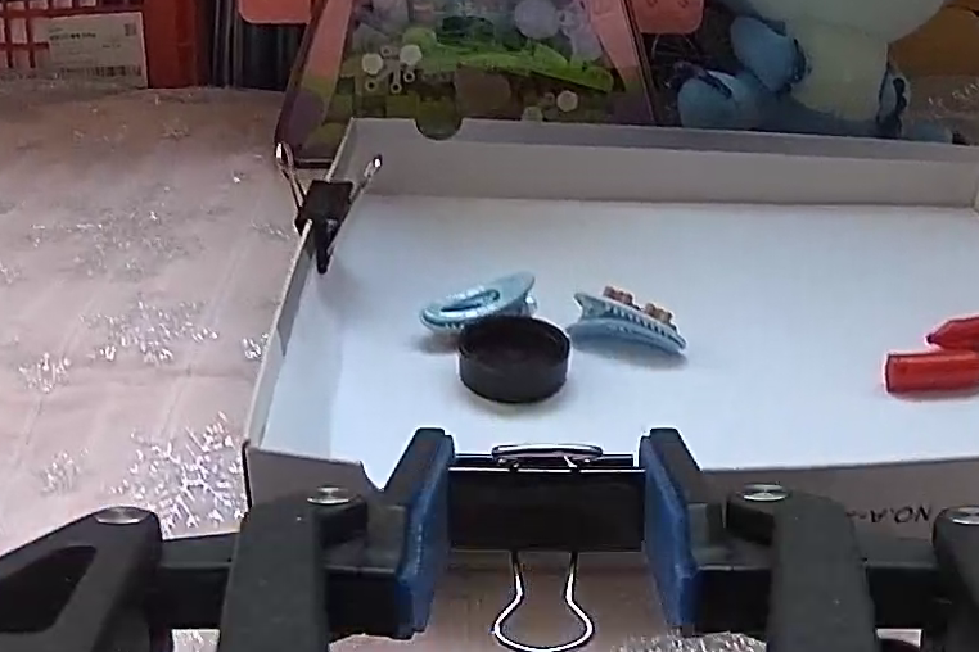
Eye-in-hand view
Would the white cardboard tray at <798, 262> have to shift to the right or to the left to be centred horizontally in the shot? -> left
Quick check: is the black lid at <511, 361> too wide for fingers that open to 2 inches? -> No
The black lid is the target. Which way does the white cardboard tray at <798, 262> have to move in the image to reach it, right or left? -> left
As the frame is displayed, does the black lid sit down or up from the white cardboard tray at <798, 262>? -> down
